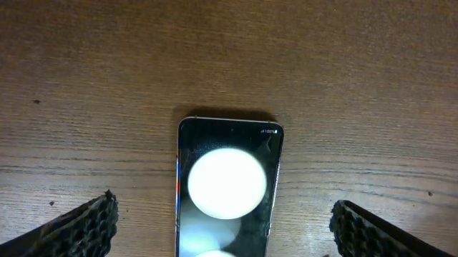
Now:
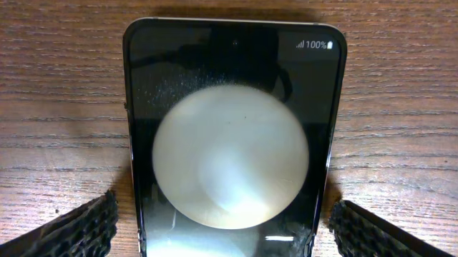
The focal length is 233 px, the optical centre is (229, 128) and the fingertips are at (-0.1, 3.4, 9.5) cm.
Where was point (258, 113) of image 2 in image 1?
[242, 161]
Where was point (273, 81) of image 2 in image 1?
[249, 146]
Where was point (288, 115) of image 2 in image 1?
[256, 162]
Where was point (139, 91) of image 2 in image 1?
[185, 149]
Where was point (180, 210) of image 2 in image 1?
[200, 209]
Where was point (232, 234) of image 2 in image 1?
[227, 222]
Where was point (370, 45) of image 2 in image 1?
[296, 129]
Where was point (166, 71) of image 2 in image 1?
[198, 141]
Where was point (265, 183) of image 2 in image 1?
[244, 196]
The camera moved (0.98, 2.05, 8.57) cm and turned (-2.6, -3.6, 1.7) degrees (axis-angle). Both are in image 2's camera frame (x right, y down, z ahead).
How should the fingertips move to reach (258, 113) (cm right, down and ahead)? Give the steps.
Same point in image 1: (242, 161)
Lens distortion: small
Without the rotation = (242, 161) rotated by (2.6, 3.6, -1.7) degrees = (257, 150)
Parallax in y = 150 - 113 = 37 px
Pixels from centre = 150 - 128 = 22 px
Depth = (focal length * move down - pixels from centre * move ahead) / parallax = (233 * 2.05 - 22 * 8.57) / 37 = (477.65 - 188.54) / 37 = 289.11 / 37 = 7.8 cm
Right of the camera = (x - centre x) * depth / focal length = (258 - 229) * 7.8 / 233 = 1.0 cm
Down from the camera = (y - centre y) * depth / focal length = (113 - 128) * 7.8 / 233 = -0.5 cm
Offset = (right, down, depth) - fingertips = (1.0, -0.5, 7.8) - (-0.1, 3.4, 9.5) = (1.1, -3.9, -1.7) cm
Between the fingers? no
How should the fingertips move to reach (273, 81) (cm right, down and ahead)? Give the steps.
Same point in image 1: (249, 146)
Lens distortion: small
Without the rotation = (249, 146) rotated by (2.6, 3.6, -1.7) degrees = (264, 135)
Parallax in y = 135 - 81 = 54 px
Pixels from centre = 135 - 128 = 7 px
Depth = (focal length * move down - pixels from centre * move ahead) / parallax = (233 * 2.05 - 7 * 8.57) / 54 = (477.65 - 59.99) / 54 = 417.66 / 54 = 7.7 cm
Right of the camera = (x - centre x) * depth / focal length = (273 - 229) * 7.7 / 233 = 1.5 cm
Down from the camera = (y - centre y) * depth / focal length = (81 - 128) * 7.7 / 233 = -1.6 cm
Offset = (right, down, depth) - fingertips = (1.5, -1.6, 7.7) - (-0.1, 3.4, 9.5) = (1.6, -5.0, -1.8) cm
Between the fingers? no
